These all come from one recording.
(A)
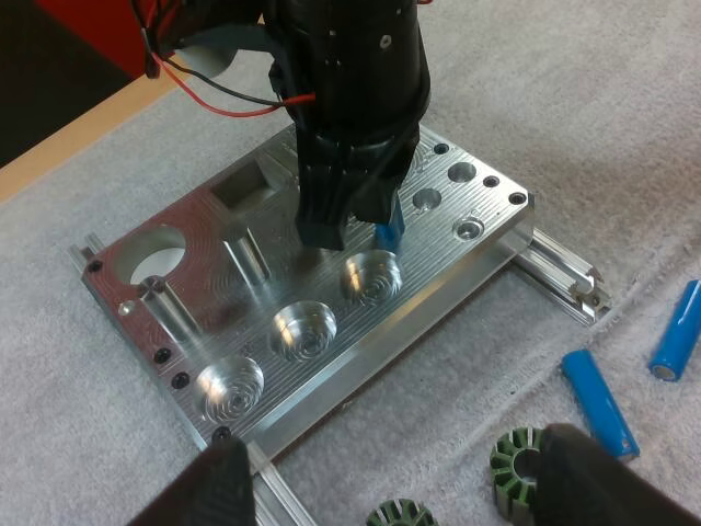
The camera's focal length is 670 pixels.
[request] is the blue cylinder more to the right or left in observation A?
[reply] Right
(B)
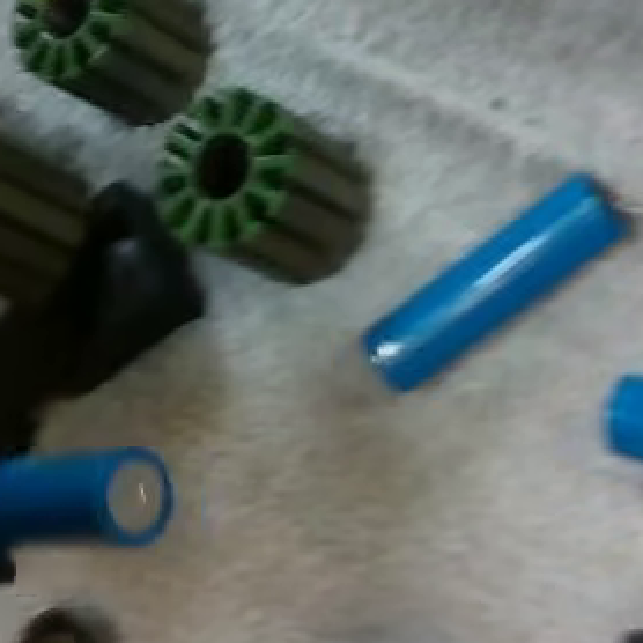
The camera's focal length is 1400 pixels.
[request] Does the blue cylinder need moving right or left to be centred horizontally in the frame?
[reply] Left
